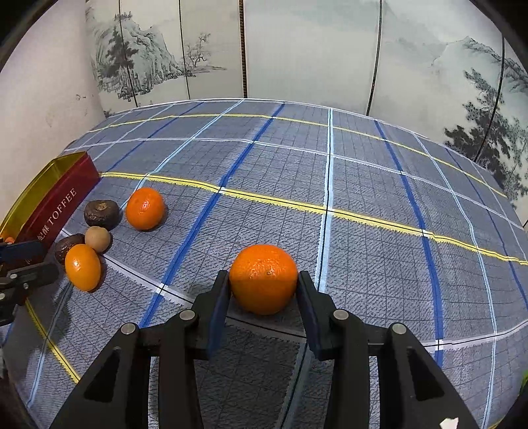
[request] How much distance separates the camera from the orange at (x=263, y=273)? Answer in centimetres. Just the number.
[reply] 9.9
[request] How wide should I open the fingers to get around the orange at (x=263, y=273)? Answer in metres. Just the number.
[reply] 0.036
